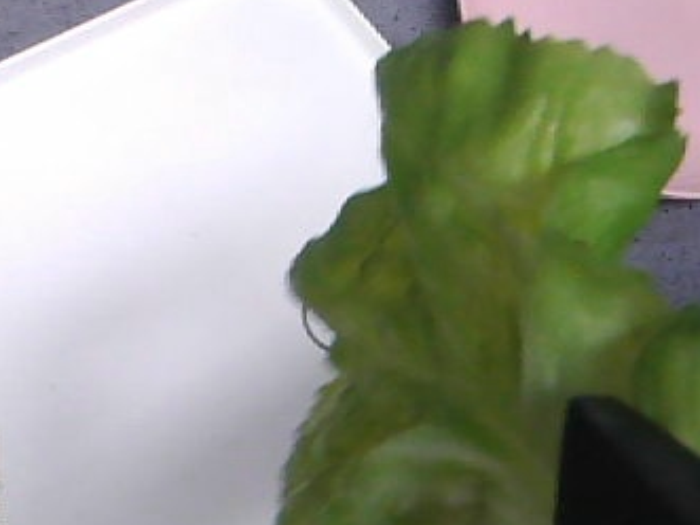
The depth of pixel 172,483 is sixteen inches.
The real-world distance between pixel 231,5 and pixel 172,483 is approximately nine inches.
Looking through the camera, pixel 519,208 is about six inches away.
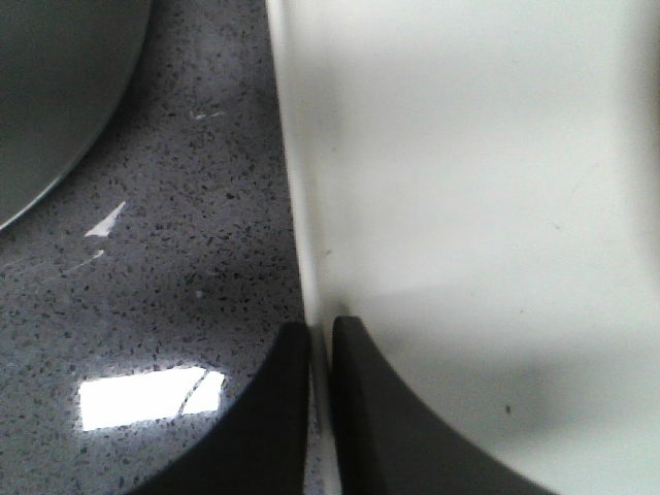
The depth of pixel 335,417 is four inches.
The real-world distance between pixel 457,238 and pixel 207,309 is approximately five inches.
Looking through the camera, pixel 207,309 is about eight inches away.
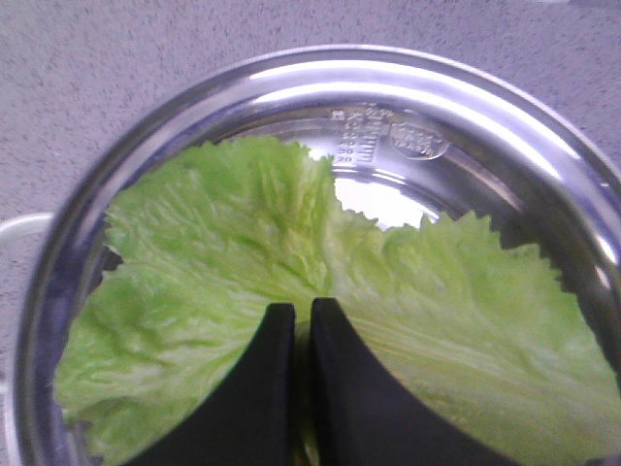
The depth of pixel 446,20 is sixteen inches.
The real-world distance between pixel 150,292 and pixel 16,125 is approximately ten inches.
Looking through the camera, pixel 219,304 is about five inches away.
